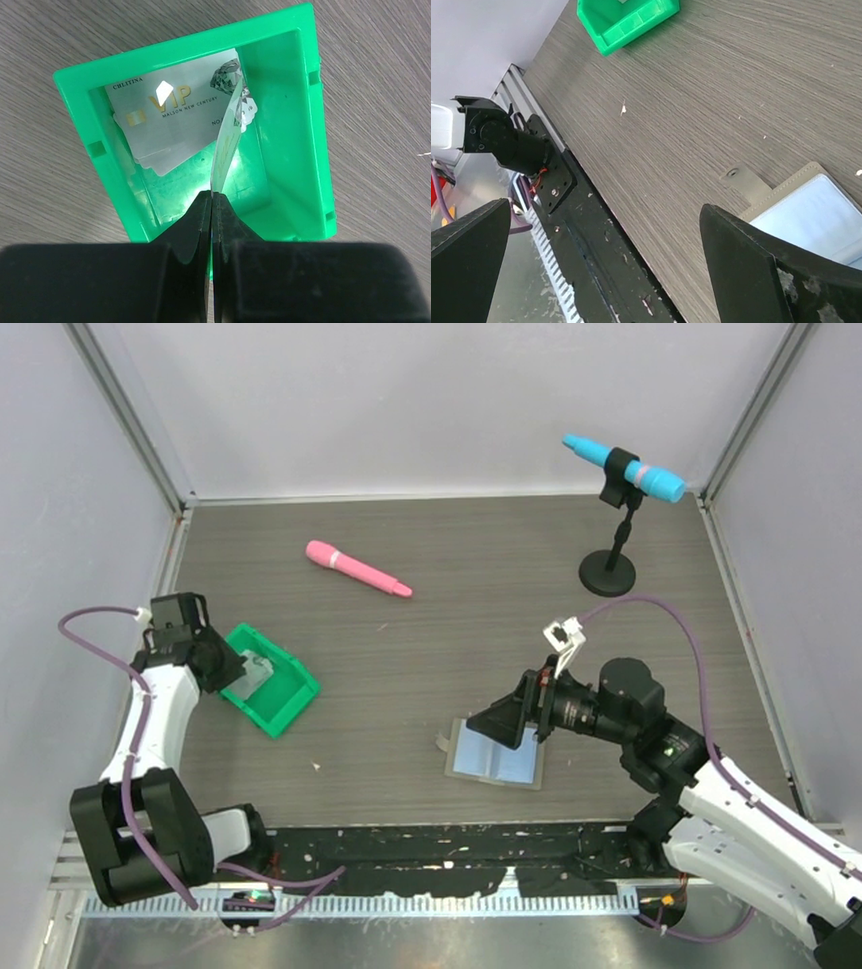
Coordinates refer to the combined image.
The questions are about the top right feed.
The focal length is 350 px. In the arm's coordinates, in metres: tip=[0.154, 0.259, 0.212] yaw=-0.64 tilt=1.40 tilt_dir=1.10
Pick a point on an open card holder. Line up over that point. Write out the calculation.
Open card holder: pixel (820, 217)
Where the gripper would land: (777, 268)
Error right in the picture ≈ 0.042 m
Error up in the picture ≈ 0.030 m
Picture right, in the arm's axes = (cos(yaw), sin(yaw)) = (cos(-0.64), sin(-0.64)) = (0.802, -0.597)
Picture up, in the arm's axes = (-sin(yaw), cos(yaw)) = (0.597, 0.802)
Move = error right * picture right + error up * picture up = 0.042 * (0.802, -0.597) + 0.030 * (0.597, 0.802) = (0.052, -0.001) m
New position = tip + move = (0.154, 0.259) + (0.052, -0.001) = (0.206, 0.258) m
Length of the move = sqrt(0.052^2 + (-0.001)^2) = 0.052 m
Lined up to begin with (within 0.02 m)? 0.052 >= 0.02, so no
